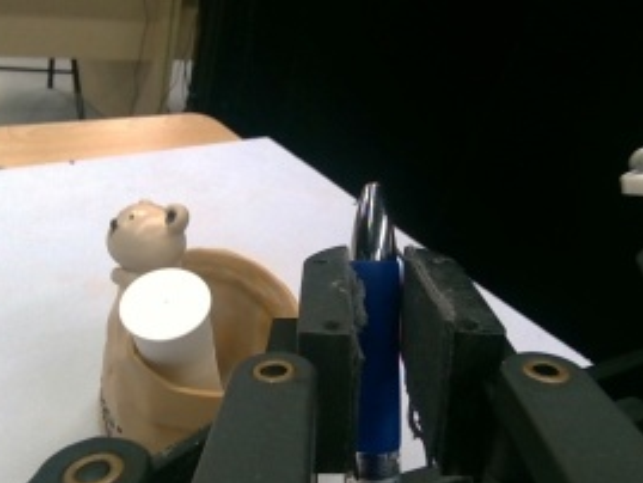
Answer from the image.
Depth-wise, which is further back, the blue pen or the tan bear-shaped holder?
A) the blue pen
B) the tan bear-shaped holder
B
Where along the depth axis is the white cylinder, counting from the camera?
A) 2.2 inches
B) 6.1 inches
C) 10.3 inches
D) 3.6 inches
B
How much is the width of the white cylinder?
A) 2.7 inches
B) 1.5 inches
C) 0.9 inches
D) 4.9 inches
C
